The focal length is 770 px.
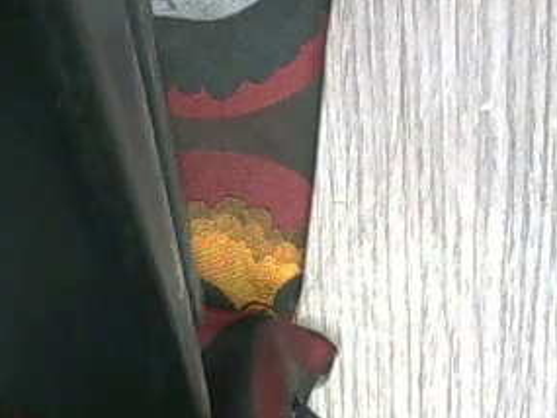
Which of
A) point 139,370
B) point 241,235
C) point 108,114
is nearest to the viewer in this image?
point 108,114

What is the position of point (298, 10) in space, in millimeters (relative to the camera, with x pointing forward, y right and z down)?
(159, 3, -38)

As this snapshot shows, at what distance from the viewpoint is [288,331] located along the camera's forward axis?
5.80 inches

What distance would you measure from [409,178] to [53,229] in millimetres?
99

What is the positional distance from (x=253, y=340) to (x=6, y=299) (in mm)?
47

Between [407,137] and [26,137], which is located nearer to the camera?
[26,137]

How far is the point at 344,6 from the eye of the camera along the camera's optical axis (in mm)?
162

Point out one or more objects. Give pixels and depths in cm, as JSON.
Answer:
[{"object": "flat strip", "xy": [239, 77], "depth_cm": 15.6}]

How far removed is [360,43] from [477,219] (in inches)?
1.69

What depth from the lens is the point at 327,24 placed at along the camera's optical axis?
160 millimetres

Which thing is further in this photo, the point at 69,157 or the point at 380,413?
the point at 380,413

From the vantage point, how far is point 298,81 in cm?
15.9

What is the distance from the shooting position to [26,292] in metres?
0.083

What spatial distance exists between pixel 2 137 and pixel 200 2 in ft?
0.303

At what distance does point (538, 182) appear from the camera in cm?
16.8

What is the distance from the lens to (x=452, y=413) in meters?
0.163

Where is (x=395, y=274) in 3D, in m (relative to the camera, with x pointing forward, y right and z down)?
(0.162, 0.024, 0.014)

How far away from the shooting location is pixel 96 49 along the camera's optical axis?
0.064 meters
